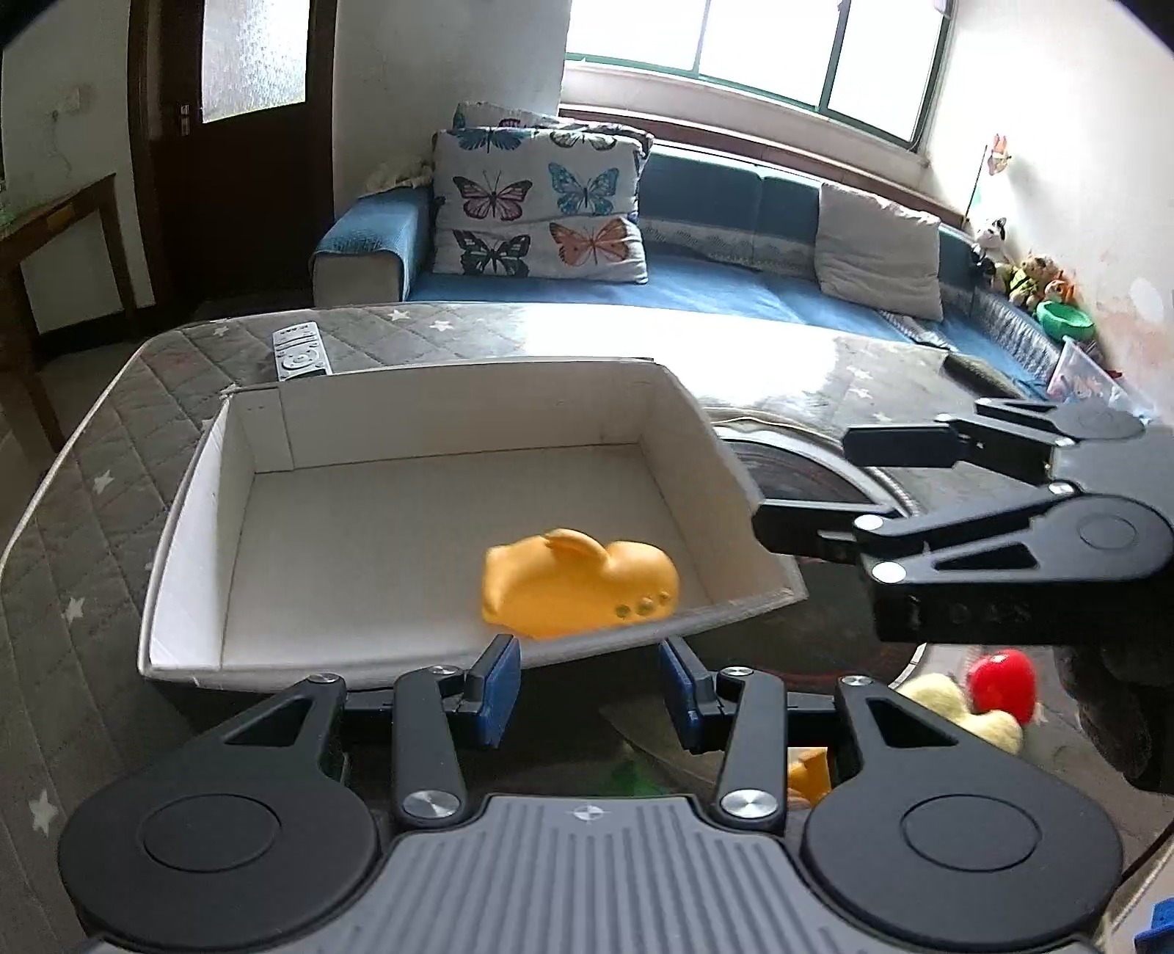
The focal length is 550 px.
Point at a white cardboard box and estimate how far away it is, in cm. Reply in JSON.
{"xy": [183, 529], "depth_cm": 20.3}
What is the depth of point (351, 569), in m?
0.279
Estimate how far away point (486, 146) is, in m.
1.262
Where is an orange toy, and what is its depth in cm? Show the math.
Location: (580, 584)
Endpoints: (481, 597), (673, 563)
Size in pixels = sqrt((673 - 481)^2 + (597 - 563)^2) = 195 px
Real size: about 9.1 cm
Depth = focal length * real size / size in pixels = 550 * 9.1 / 195 = 25.7 cm
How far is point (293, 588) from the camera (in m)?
0.264
